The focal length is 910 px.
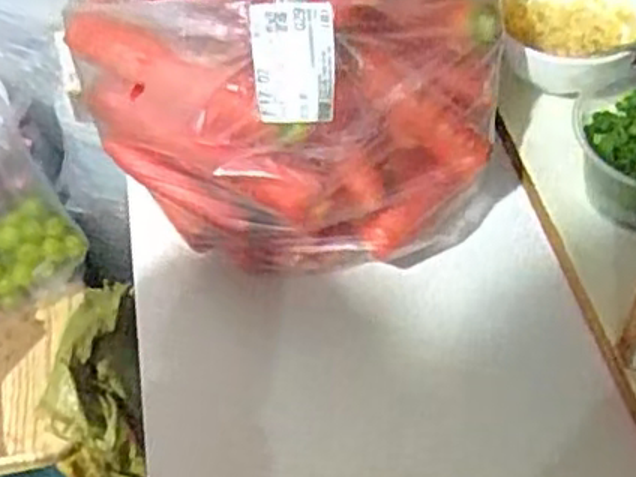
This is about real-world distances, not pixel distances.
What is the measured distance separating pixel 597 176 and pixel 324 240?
18.2 cm

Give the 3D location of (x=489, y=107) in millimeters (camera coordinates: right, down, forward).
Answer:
(111, -86, 593)

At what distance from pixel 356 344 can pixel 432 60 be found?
187 millimetres

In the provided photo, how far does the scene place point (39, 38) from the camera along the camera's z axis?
44.49 inches

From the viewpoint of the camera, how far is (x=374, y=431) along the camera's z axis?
54.7 cm

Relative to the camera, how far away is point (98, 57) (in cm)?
61.6

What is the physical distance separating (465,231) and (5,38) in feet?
2.428

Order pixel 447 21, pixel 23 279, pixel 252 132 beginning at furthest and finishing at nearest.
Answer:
pixel 23 279, pixel 447 21, pixel 252 132

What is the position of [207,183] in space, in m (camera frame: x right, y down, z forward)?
(-0.067, -0.033, 0.551)

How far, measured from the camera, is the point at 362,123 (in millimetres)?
549

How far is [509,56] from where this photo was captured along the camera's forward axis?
65.1cm

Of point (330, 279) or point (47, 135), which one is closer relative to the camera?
point (330, 279)

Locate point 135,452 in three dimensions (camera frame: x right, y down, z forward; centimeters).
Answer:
(-21.1, 24.6, 105.9)

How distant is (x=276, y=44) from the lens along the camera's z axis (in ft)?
1.726

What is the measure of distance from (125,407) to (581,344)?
642 mm

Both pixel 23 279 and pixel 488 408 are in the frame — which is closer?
pixel 488 408

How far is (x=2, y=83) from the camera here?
1.164 metres

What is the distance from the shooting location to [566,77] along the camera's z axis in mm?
649

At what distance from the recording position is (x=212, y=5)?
53.7 centimetres

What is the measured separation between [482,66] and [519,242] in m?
0.122

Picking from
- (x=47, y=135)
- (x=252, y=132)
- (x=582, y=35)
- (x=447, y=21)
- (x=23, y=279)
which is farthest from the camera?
(x=47, y=135)

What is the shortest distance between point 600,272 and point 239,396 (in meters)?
0.243

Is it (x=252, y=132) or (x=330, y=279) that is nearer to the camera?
(x=252, y=132)
